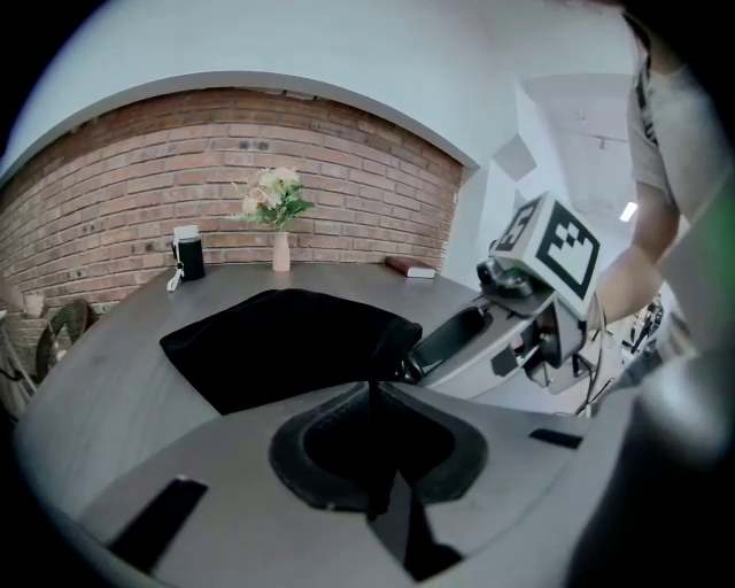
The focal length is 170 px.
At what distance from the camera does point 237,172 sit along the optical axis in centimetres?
45.4

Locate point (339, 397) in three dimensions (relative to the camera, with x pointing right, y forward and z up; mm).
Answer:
(-16, 81, -54)

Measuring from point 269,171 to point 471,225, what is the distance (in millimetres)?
1063

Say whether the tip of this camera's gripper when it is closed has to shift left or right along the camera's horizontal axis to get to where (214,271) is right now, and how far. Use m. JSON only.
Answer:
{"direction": "left", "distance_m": 0.535}

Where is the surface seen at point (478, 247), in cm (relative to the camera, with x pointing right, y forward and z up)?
(66.1, 93.7, 28.5)

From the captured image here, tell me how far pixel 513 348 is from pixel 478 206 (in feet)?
3.653

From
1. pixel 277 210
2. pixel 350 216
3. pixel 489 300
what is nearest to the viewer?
pixel 489 300

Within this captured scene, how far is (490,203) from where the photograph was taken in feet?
2.837

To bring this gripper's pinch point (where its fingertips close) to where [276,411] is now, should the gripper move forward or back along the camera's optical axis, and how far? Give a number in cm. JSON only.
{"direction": "back", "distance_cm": 4.6}

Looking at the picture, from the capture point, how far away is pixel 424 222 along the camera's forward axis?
0.922m

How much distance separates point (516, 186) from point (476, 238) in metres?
0.592

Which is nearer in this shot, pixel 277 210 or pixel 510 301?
pixel 510 301

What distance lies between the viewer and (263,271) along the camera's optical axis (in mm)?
525

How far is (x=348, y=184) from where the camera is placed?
0.661 metres

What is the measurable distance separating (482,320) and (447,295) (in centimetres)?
43.7

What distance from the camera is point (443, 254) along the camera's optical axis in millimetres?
1094

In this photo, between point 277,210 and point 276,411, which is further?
point 277,210

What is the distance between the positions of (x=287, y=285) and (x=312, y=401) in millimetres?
426

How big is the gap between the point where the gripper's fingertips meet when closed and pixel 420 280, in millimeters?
614

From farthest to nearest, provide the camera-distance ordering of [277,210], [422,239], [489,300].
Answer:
1. [422,239]
2. [277,210]
3. [489,300]

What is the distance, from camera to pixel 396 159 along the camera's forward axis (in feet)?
2.304

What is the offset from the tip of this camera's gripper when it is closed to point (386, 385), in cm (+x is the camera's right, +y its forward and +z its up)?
(0.2, -1.2, -0.2)

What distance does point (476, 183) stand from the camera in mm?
851

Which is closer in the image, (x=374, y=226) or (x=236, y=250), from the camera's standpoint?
(x=236, y=250)

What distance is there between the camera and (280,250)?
0.527 metres

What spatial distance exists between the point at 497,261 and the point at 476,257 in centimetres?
100.7

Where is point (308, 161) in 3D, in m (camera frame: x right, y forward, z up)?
(-0.239, 0.554, 0.517)
